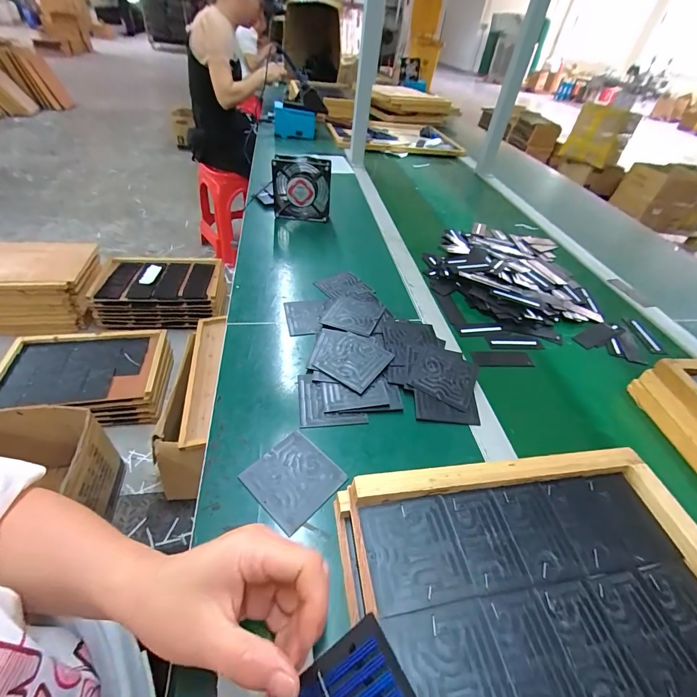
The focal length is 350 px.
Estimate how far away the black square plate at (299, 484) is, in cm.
35.3
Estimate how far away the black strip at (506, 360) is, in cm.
52.1
